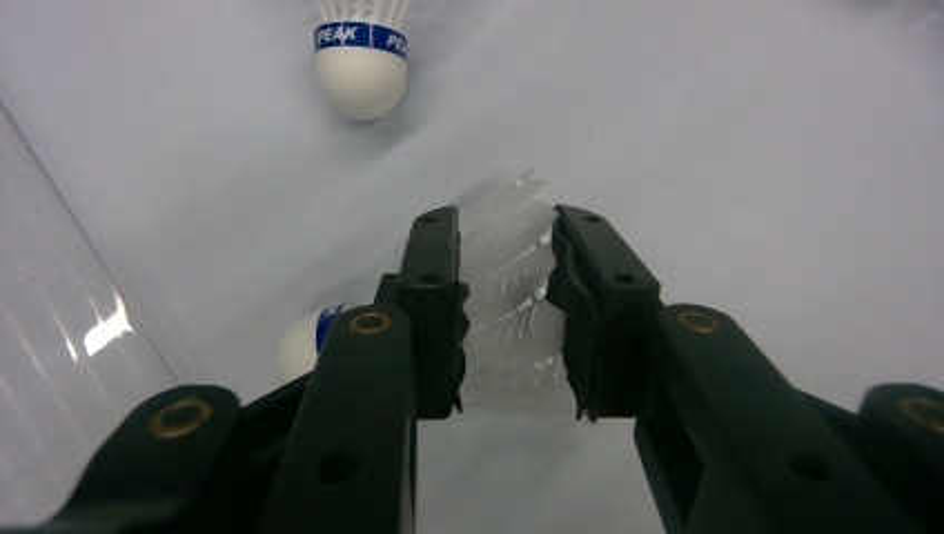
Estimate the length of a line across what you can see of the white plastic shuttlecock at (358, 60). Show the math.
True span ≈ 2.4 cm
Endpoints: (315, 60), (406, 60)
Span in pixels = 406 - 315 = 91 px
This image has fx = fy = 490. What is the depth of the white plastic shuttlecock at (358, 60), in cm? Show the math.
Depth = focal length × true span / span in pixels = 490 × 2.4 / 91 = 12.9 cm
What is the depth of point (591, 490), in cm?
13.6
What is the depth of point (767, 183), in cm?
15.0
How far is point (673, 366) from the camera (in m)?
0.069
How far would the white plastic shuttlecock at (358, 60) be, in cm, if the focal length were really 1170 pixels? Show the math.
Depth = focal length × true span / span in pixels = 1170 × 2.4 / 91 = 30.9 cm
